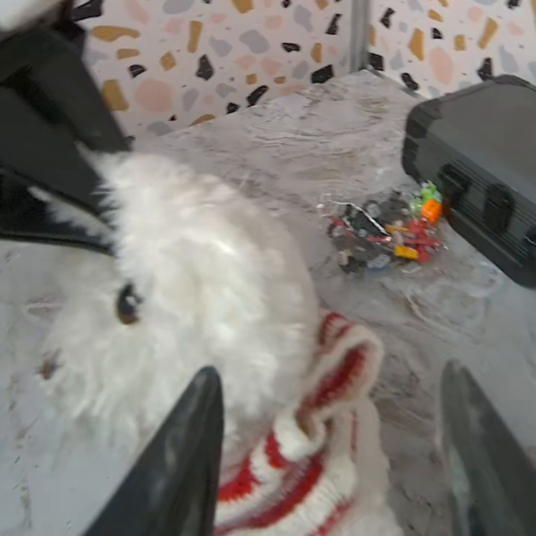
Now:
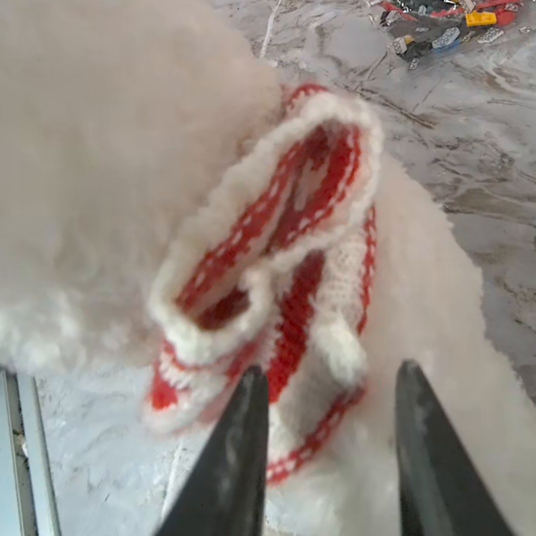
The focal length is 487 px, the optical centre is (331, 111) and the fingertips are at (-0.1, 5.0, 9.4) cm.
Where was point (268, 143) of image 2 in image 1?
[341, 346]
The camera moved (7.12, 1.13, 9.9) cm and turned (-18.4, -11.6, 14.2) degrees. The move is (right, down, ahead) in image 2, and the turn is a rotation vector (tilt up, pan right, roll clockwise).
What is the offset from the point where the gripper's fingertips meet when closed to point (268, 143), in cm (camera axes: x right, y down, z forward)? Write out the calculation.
Match in image 1: (341, 346)
Lens distortion: small
Without the rotation = (341, 346) rotated by (18.4, 11.6, -14.2) degrees = (472, 159)
Disparity in x = 472 - 268 = 204 px
Pixels from centre = 472 - 331 = 141 px
Depth = (focal length * move right - pixels from centre * move ahead) / disparity = (487 * 7.12 - 141 * 9.9) / 204 = (3467.44 - 1395.9) / 204 = 2071.54 / 204 = 10.2 cm
Right of the camera = (x - centre x) * depth / focal length = (268 - 331) * 10.2 / 487 = -1.3 cm
Down from the camera = (y - centre y) * depth / focal length = (143 - 111) * 10.2 / 487 = 0.7 cm
Offset = (right, down, depth) - fingertips = (-1.3, 0.7, 10.2) - (-0.1, 5.0, 9.4) = (-1.2, -4.3, 0.8) cm
Would closing now pinch that exact spot? no
